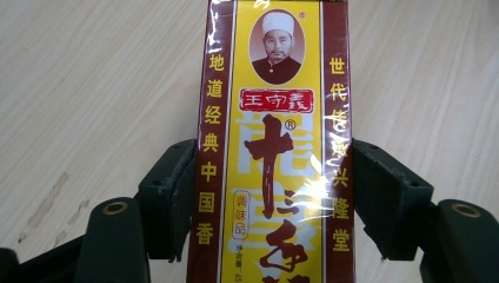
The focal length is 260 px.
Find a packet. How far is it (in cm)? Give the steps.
Position in the image: (272, 230)
Endpoints: (198, 141), (350, 141)
Apparent span = 350 - 198 = 152 px
Actual span: about 5.1 cm
Depth = focal length * actual span / apparent span = 260 * 5.1 / 152 = 8.7 cm
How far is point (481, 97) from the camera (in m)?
0.166
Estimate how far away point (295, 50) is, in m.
0.090
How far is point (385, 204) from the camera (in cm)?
7.0
